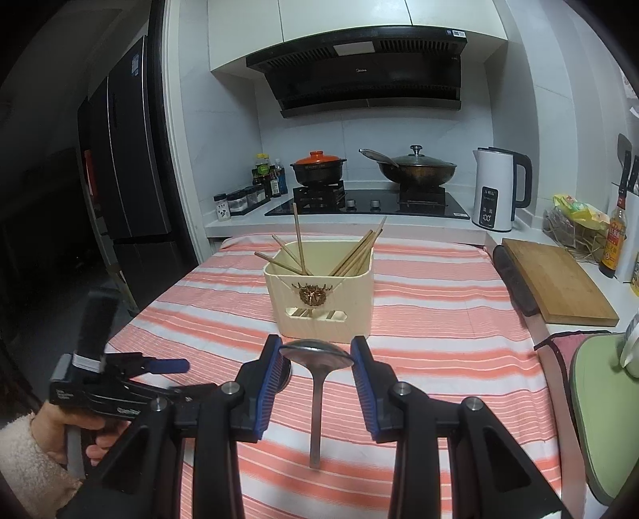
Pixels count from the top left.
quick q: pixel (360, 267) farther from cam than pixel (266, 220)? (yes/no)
no

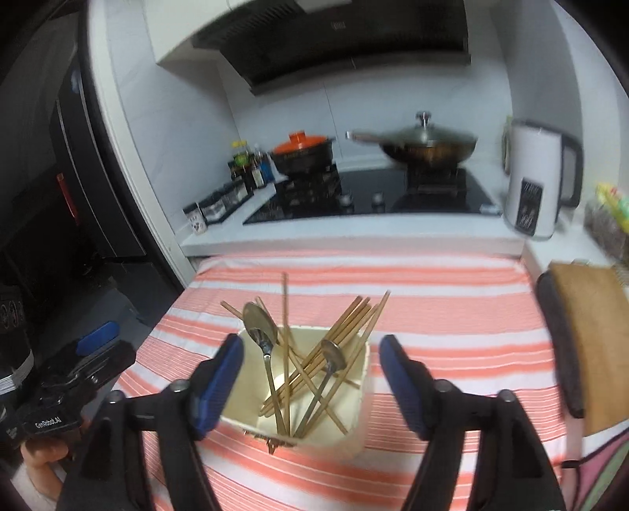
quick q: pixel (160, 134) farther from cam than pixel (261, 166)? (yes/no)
no

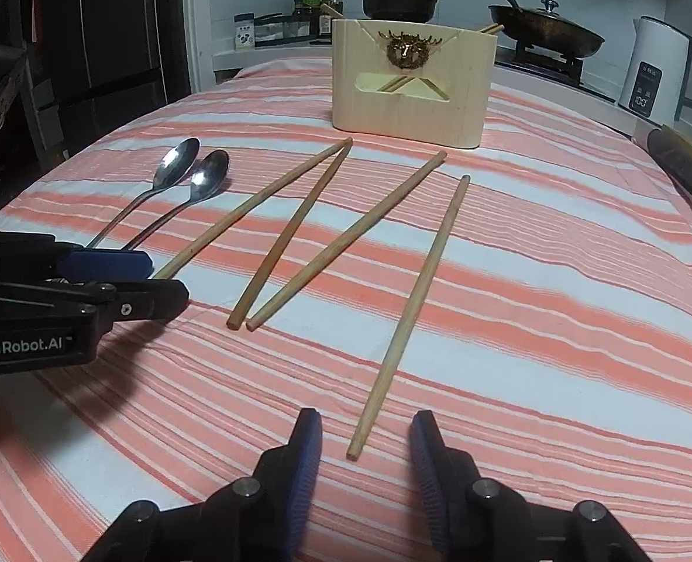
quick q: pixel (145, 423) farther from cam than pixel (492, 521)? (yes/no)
yes

